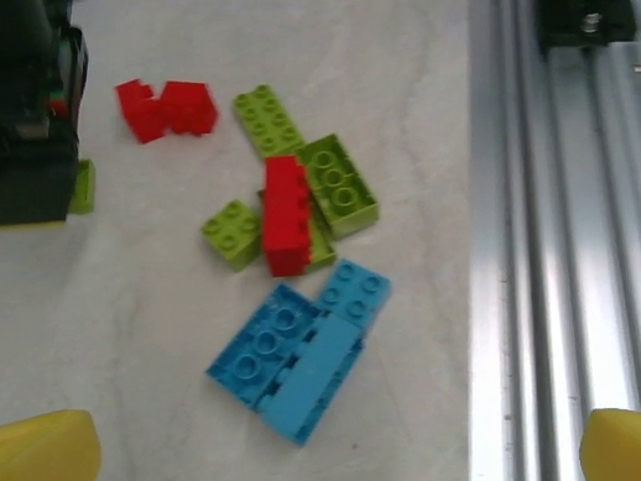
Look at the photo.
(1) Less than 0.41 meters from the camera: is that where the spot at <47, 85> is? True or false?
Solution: true
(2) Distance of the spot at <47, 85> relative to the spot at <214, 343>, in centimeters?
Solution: roughly 15.8 centimeters
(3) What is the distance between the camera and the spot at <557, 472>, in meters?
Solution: Around 0.230 meters.
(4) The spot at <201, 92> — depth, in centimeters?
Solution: Approximately 34.1 centimeters.
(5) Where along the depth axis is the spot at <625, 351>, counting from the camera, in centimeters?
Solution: Maybe 25.2 centimeters.
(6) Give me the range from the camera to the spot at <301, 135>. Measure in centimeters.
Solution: 33.9 centimeters from the camera.
